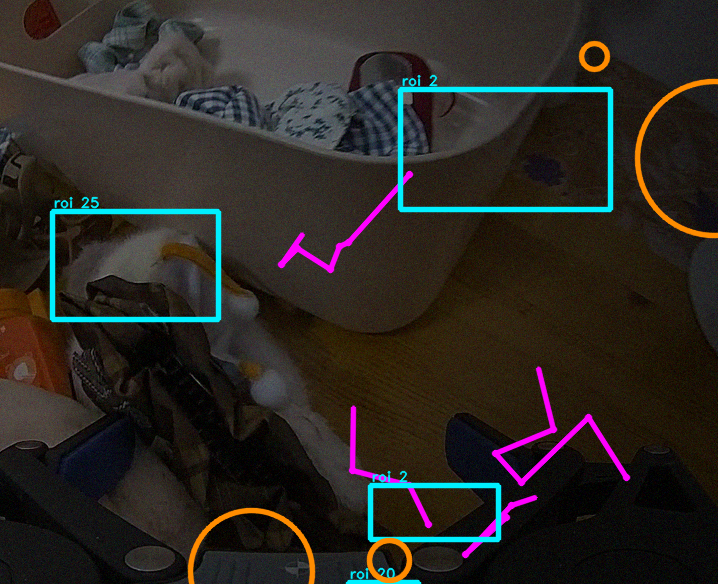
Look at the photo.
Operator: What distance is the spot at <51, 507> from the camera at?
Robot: Close to 6.0 cm.
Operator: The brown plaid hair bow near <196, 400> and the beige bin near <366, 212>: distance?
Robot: They're about 6.7 cm apart.
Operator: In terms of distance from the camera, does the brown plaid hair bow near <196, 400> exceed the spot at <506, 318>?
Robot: No.
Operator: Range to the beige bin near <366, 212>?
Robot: It's 12.2 cm away.
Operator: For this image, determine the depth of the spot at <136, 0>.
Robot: Around 25.7 cm.
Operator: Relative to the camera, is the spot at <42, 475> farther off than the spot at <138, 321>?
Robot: No.
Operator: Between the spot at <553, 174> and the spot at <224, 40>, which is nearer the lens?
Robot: The spot at <553, 174> is closer.
